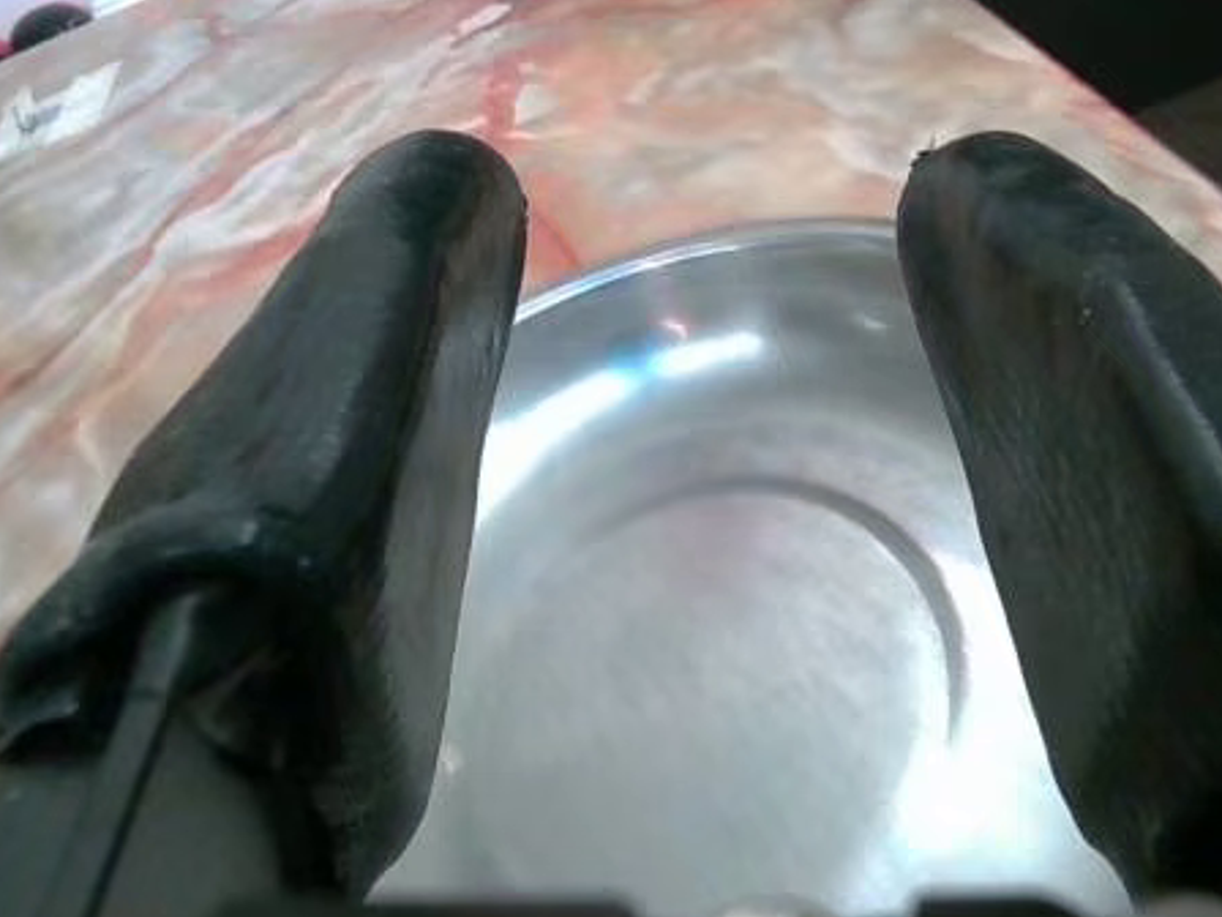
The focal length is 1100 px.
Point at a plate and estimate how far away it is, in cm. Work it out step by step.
Position in the image: (740, 680)
Edges: (741, 234), (750, 897)
Size in the image = sqrt((750 - 741)**2 + (897 - 234)**2) = 663 px
True size ~ 13.3 cm
Distance from the camera = focal length * true size / size in the image = 1100 * 13.3 / 663 = 22.1 cm
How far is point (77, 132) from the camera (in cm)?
62.7
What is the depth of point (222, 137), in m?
0.53
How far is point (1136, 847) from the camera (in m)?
0.07
